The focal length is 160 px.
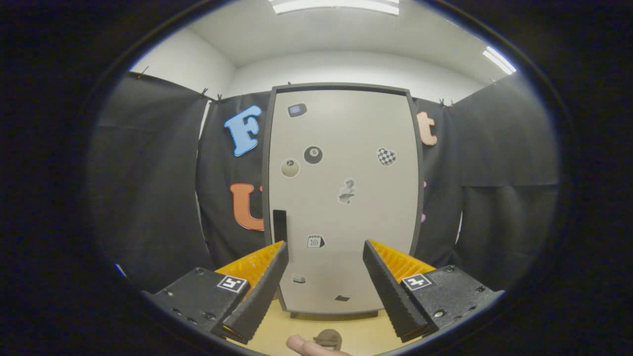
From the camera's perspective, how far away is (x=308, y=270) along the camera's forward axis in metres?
0.373

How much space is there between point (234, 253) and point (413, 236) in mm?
1170

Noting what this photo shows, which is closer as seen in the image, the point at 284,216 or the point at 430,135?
the point at 284,216

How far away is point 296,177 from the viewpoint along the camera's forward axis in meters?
0.369

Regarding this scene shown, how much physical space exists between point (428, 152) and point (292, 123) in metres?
0.895

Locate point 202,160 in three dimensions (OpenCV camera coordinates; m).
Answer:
(-0.884, -0.202, 0.962)

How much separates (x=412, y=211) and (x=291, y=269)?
358 millimetres

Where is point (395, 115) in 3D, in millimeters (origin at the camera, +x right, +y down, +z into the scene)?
(189, -202, 347)

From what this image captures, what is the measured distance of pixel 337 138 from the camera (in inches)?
14.19

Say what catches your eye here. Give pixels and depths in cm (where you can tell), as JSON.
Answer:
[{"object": "pale wooden floor", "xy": [296, 329]}, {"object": "shoe cabinet", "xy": [343, 198], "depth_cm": 36.2}]

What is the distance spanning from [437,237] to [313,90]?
1.142 m

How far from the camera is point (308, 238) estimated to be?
36.9cm

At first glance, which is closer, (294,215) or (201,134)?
(294,215)

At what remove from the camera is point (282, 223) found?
35.6 centimetres

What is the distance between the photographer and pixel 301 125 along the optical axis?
366mm

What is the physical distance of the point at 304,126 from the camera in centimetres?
36.6

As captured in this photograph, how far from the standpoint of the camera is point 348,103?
0.355 metres
